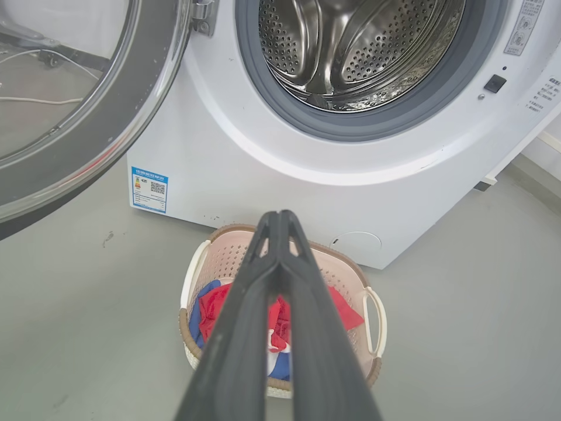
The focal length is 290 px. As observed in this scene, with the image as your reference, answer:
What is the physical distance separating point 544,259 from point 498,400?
2.352 feet

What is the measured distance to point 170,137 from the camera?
479mm

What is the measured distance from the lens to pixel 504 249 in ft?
3.282

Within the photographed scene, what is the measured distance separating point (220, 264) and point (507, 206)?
4.358ft

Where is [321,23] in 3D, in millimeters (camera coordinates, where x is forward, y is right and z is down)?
(675, 99, -456)

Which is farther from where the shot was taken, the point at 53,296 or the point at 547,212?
the point at 547,212

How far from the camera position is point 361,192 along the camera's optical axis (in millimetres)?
534

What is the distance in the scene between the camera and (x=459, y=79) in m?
0.396

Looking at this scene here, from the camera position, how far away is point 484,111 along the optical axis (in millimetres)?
423

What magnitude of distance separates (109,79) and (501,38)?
1.562 feet

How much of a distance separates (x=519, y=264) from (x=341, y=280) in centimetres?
83.4

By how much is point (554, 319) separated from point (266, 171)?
1.008 m

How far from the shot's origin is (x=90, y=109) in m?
0.273

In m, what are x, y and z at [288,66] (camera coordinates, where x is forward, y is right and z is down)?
(0.752, 0.022, -0.384)

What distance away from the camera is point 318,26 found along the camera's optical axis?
0.680 meters

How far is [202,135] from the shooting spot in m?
0.470

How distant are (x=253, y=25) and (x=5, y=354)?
591 millimetres

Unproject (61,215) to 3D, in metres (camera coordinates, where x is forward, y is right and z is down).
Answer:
(0.583, -0.451, 0.010)

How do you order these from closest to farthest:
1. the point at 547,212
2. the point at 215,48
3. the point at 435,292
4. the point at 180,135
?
the point at 215,48, the point at 180,135, the point at 435,292, the point at 547,212

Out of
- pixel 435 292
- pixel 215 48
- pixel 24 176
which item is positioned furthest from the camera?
pixel 435 292

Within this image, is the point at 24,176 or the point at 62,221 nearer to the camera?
the point at 24,176

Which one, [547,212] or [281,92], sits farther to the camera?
[547,212]

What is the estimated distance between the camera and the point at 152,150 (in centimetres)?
50.0
